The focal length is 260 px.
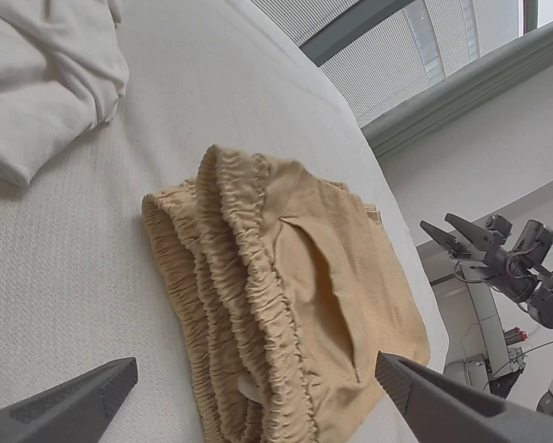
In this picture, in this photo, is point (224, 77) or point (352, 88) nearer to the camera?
point (224, 77)

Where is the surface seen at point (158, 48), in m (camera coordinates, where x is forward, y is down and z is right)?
(0.196, -0.162, -0.106)

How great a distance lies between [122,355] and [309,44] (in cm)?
156.5

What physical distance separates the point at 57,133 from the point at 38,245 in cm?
5.1

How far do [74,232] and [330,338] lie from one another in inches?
5.60

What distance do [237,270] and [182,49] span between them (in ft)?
0.819

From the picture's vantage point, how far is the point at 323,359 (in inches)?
4.87

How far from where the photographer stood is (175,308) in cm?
11.5

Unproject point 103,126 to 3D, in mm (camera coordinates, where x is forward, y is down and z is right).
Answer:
(125, -57, -100)

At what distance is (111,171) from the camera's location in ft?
0.393

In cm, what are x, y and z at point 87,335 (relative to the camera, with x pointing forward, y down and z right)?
(7.9, 4.5, -7.4)

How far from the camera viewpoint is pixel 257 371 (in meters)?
0.091

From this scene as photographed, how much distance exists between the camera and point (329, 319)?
0.145 metres

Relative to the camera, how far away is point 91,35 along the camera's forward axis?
10.5cm

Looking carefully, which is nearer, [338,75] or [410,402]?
[410,402]

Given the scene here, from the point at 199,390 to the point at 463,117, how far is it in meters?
2.340

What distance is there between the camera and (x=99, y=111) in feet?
0.366

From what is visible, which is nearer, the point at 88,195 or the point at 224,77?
the point at 88,195

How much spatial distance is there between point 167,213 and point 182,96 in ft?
0.444

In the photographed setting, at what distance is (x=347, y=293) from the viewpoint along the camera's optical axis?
0.549ft

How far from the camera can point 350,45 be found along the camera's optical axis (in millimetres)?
1222

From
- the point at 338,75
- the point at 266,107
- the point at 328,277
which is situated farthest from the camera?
the point at 338,75

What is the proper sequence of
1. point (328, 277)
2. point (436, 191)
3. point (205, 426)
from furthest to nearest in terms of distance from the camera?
point (436, 191) > point (328, 277) > point (205, 426)
